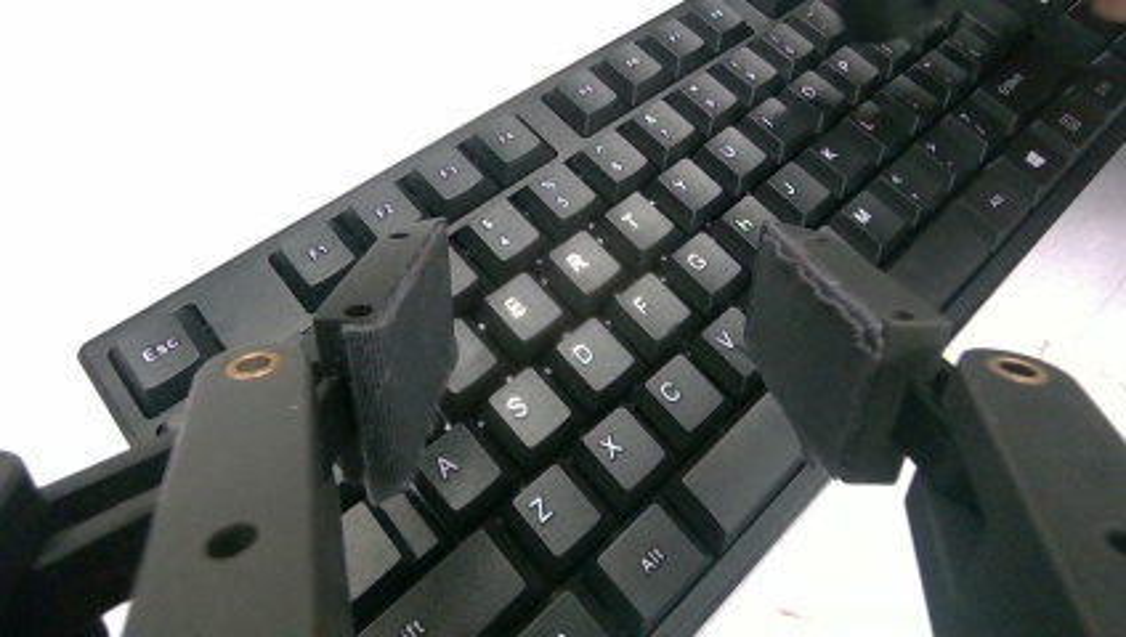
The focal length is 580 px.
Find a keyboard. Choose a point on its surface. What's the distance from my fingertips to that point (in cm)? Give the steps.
Where the fingertips would meet: pixel (588, 293), depth ≈ 10.8 cm
Keyboard: pixel (920, 141), depth ≈ 16.6 cm
Forward = object depth - fingertip depth = 16.6 - 10.8 = 5.8 cm
Right of the fingertips ≈ 9.9 cm
Down from the fingertips ≈ -4.7 cm
Total distance = sqrt(forward^2 + right^2 + down^2) = sqrt(5.8^2 + 9.9^2 + (-4.7)^2) = 12.4 cm
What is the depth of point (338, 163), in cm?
17.0
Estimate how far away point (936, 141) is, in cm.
16.8
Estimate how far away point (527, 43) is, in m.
0.201
